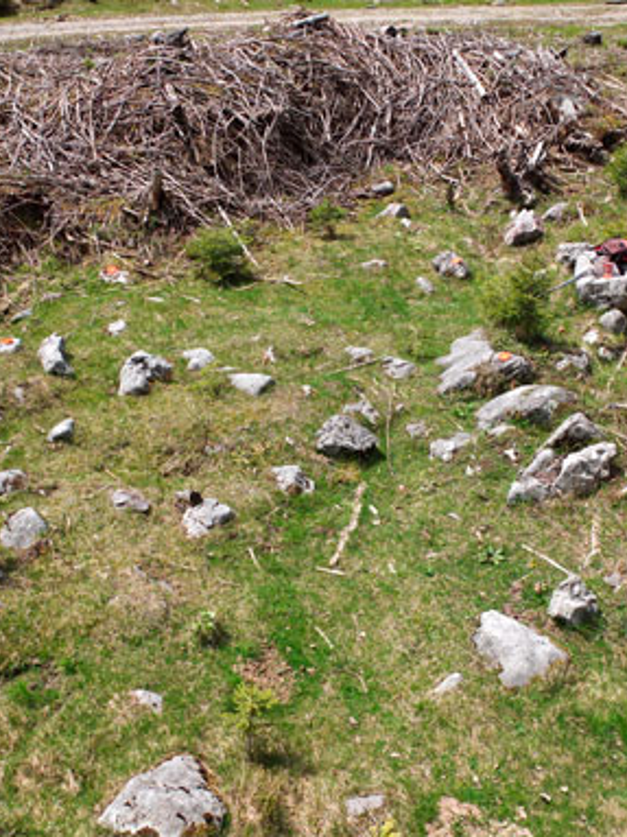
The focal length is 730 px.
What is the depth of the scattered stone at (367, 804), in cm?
652.5
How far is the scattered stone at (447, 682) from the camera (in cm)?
763.7
